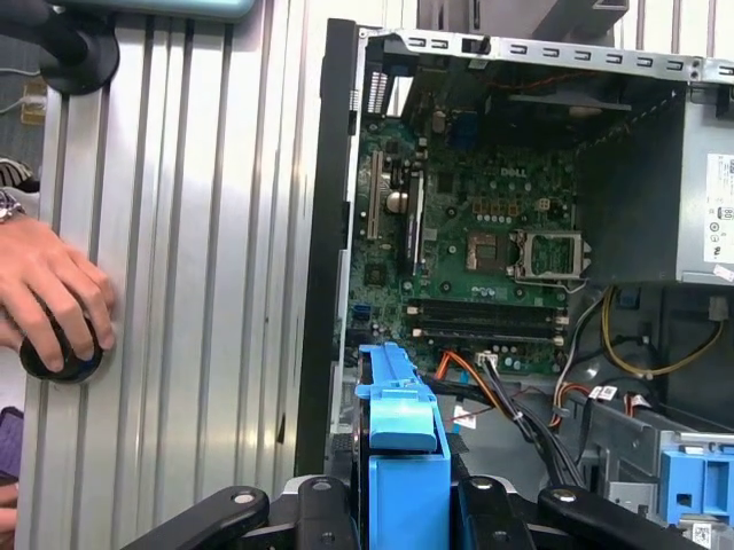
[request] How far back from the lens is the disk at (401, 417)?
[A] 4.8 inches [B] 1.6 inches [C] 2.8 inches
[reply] [A] 4.8 inches
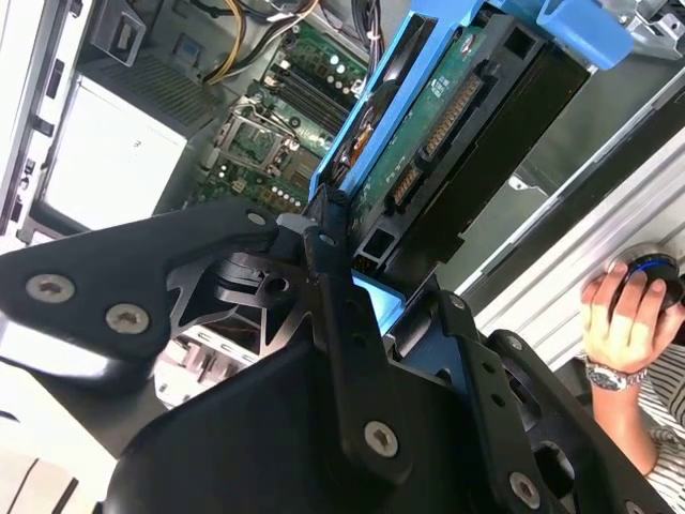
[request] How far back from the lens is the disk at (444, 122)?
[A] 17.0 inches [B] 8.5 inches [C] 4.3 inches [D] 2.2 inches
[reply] [C] 4.3 inches
